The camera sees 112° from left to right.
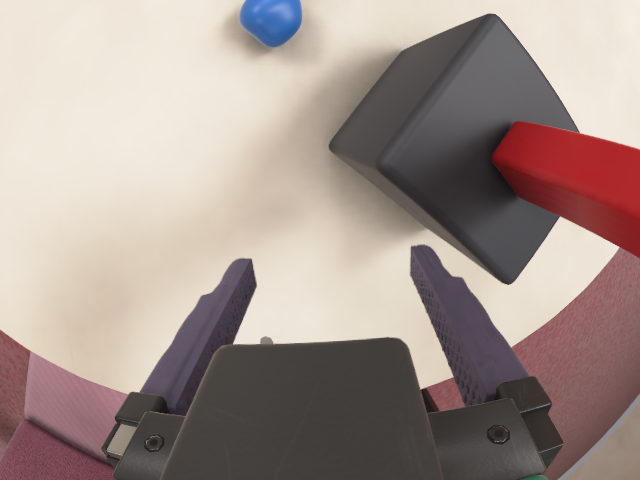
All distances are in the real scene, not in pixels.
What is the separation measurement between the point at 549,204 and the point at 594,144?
0.130 feet

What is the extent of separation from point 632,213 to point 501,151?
0.073m

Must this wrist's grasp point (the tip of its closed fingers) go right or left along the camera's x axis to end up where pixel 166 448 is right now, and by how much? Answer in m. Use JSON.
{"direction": "left", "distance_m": 0.036}

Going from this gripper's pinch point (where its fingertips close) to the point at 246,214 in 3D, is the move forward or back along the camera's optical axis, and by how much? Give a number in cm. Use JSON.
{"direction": "forward", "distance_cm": 8.7}

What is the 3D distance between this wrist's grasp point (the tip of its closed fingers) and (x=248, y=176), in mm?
116

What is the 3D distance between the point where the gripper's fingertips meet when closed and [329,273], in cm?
11.7

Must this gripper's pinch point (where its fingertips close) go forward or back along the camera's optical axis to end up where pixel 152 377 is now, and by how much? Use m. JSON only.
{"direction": "back", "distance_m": 0.083}

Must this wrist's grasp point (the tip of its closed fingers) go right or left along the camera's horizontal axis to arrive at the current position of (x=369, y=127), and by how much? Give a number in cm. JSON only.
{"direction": "right", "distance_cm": 2.2}

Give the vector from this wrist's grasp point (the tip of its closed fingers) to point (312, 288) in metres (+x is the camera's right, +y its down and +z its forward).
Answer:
(-0.013, 0.029, 0.118)

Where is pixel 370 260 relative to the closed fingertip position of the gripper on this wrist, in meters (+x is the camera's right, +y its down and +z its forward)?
(0.038, 0.004, 0.118)

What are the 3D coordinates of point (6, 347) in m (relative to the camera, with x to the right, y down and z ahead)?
(-1.516, 0.520, 1.011)

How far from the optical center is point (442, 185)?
145 millimetres

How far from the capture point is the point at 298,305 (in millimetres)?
290

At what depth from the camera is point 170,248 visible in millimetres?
253

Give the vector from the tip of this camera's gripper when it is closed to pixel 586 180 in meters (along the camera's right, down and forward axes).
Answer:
(0.091, -0.035, -0.077)

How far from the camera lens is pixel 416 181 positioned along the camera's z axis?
14.2cm

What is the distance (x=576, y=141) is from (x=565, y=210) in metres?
0.031

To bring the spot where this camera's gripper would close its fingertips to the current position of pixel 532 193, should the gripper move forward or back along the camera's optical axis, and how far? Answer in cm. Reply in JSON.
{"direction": "back", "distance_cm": 3.6}

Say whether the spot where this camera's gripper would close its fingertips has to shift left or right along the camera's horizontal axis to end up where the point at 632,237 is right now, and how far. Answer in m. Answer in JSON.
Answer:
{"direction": "right", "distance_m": 0.107}

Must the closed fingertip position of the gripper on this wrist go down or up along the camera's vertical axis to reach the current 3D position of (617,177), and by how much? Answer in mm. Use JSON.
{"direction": "up", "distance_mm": 35}
